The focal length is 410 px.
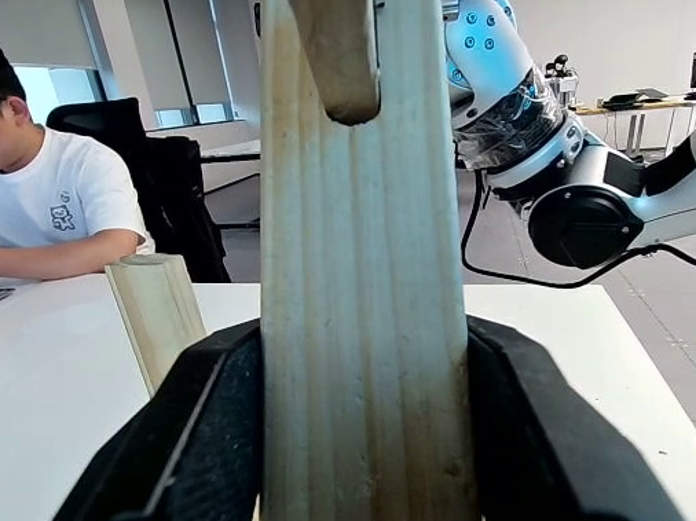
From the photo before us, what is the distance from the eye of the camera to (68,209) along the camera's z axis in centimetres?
103.7

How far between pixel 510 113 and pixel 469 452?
24.6 centimetres

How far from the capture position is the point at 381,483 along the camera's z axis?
0.072 meters

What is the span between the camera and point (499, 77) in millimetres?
256

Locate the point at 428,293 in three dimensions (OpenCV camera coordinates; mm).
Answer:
(15, 6, 79)

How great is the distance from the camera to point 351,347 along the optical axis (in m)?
0.079

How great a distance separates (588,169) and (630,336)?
0.310 metres

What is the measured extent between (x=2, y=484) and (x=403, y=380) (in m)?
0.489

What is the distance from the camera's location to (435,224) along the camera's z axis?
0.082 metres

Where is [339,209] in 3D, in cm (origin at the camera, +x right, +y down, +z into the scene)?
(-0.2, -1.0, 8.6)

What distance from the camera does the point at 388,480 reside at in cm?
7.2

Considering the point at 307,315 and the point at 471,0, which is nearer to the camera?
the point at 307,315

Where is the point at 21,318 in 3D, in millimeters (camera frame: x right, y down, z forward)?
(-588, 105, 755)

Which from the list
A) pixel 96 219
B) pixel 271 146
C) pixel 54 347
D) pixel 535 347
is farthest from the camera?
pixel 96 219

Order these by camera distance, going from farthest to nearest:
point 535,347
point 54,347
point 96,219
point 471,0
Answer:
point 96,219, point 54,347, point 471,0, point 535,347

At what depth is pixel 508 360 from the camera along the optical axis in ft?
0.211

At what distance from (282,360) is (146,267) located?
16.0 centimetres

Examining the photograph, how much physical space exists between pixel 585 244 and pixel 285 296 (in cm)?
27.7

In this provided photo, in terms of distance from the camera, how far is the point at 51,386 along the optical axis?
529 mm

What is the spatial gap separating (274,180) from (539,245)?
27.1 centimetres

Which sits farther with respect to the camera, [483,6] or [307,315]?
[483,6]

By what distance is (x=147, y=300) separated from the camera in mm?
212

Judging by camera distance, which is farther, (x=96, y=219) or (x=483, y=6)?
(x=96, y=219)
